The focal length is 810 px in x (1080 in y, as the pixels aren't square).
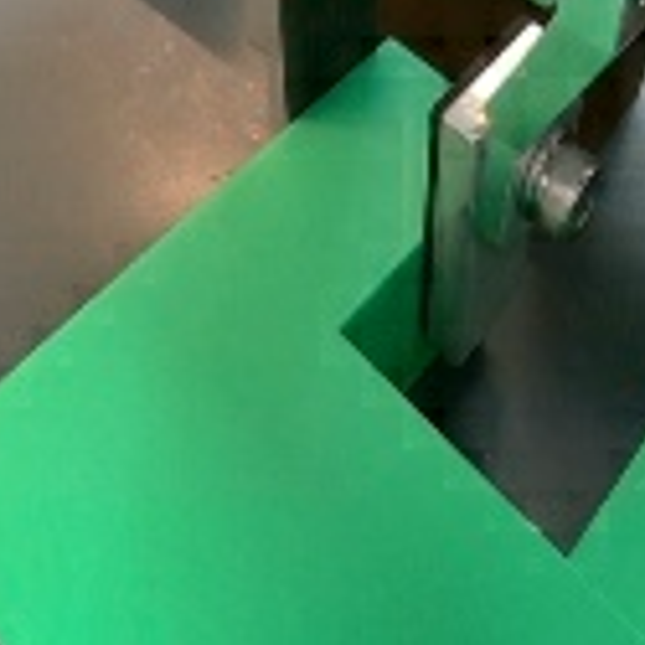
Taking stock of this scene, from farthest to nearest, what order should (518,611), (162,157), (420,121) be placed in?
(162,157)
(420,121)
(518,611)

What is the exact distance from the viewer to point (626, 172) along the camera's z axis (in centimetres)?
17.9

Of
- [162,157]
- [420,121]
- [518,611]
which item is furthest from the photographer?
[162,157]

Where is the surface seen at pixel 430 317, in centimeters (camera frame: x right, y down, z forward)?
(1.9, -0.1, 14.2)

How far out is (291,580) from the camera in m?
0.107

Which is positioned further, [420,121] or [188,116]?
[188,116]

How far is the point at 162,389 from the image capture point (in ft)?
0.401

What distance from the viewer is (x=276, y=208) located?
14.0 centimetres

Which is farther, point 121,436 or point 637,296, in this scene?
point 637,296

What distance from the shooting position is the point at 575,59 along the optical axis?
109 mm

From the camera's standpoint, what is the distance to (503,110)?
11.6cm

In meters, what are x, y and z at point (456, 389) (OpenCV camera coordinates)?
(0.025, 0.010, 0.152)

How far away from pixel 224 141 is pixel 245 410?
2.90 inches

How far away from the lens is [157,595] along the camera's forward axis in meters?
0.106

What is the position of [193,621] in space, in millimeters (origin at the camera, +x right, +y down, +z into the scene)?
(-17, 30, 104)

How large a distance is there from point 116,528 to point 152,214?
0.071 meters

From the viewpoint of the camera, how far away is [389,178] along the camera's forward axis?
143 millimetres

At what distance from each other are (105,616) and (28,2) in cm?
13.8

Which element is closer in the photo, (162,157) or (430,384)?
(430,384)

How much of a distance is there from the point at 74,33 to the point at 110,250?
54 millimetres

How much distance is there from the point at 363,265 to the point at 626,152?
8.2 centimetres

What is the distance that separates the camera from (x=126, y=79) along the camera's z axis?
0.190 m
